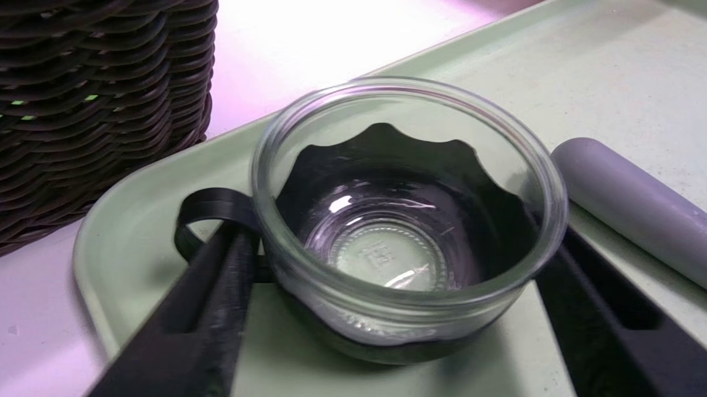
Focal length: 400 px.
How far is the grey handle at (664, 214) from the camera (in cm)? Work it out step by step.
Real size ≈ 2.2 cm
Opposite edges: (642, 248), (678, 194)
Size in pixels = √((678 - 642)² + (248 - 194)²) = 65 px
Distance = focal length × real size / size in pixels = 400 × 2.2 / 65 = 13.5 cm
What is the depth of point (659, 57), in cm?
23.0
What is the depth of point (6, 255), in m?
0.14
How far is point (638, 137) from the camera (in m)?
0.19
